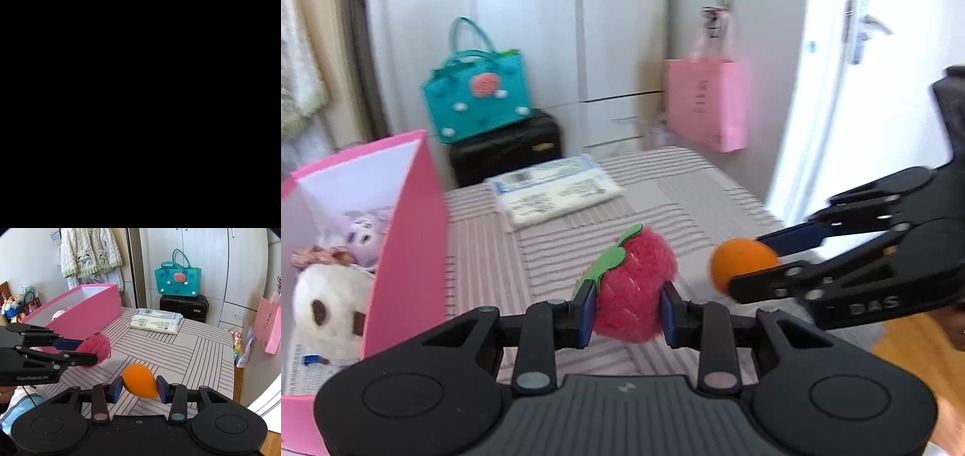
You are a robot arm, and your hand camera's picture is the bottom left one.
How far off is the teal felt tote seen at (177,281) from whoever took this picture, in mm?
734 millimeters
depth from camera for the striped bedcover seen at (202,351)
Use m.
0.271 meters
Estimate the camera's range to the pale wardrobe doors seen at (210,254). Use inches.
24.7 inches
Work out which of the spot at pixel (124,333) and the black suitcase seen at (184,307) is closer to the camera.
the spot at pixel (124,333)
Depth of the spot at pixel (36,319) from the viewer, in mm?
323 millimeters
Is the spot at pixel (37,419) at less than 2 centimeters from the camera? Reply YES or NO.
NO
